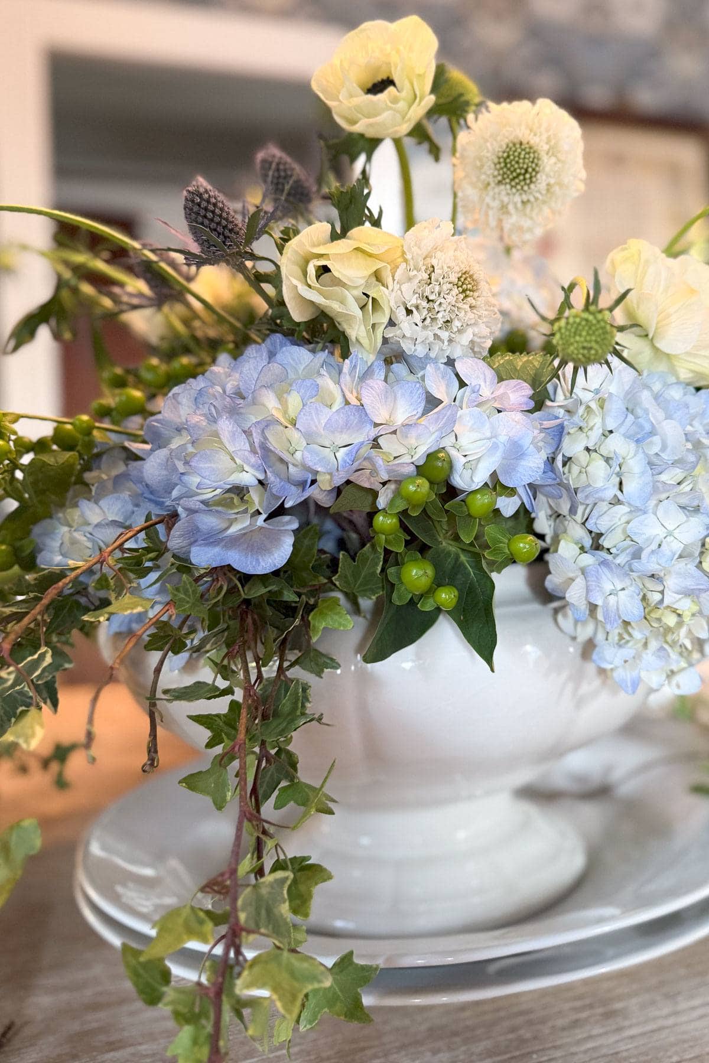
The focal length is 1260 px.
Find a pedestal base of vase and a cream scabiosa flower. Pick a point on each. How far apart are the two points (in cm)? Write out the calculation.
Pedestal base of vase: at (438, 866), depth ≈ 61.3 cm
Cream scabiosa flower: at (518, 168), depth ≈ 57.2 cm
Offset across the image ≈ 32.9 cm
Depth offset = 61.3 - 57.2 = 4.1 cm
Total distance = √(offset across the image² + depth offset²) = √(32.9² + 4.1²) = 33.2 cm
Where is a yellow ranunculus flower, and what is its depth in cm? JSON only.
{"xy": [342, 280], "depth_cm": 49.8}
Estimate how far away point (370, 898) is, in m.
0.60
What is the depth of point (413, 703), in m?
0.53
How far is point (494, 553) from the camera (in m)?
0.50
